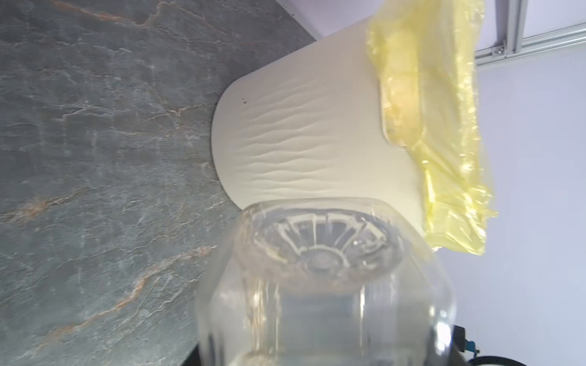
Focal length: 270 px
Seen from the camera, the point at (112,312) lies at a depth of 11.2 inches.
The z-distance from the camera to the point at (307,96) is 10.1 inches.
A string stretched from the point at (208,55) to the point at (562,172) would measure 29.7 inches.
Seen from the camera, the point at (562,172) lies at a depth of 21.4 inches.
